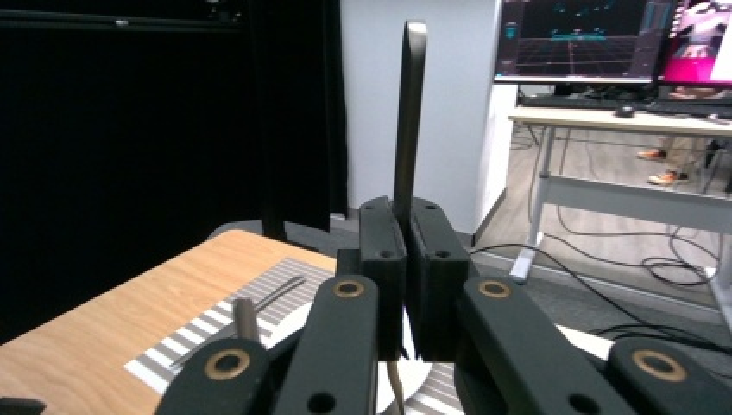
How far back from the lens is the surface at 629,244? Approximately 1920 millimetres
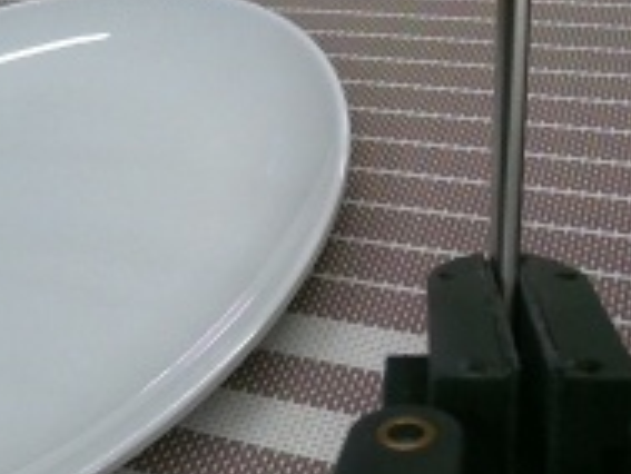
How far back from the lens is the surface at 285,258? Approximately 159 millimetres
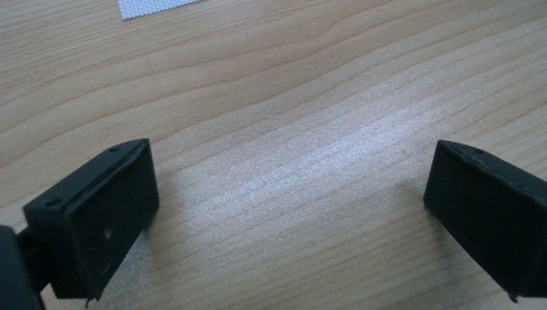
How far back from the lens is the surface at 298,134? Approximately 111 millimetres
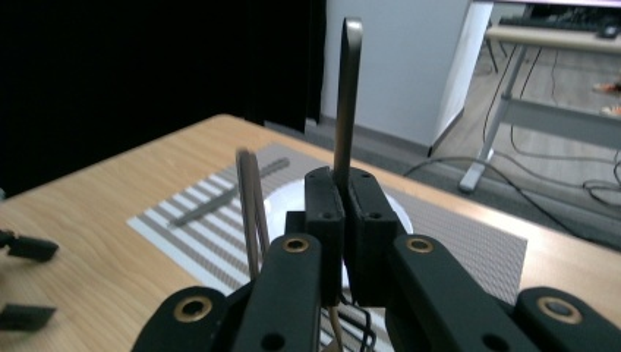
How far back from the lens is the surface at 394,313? Approximately 74 millimetres
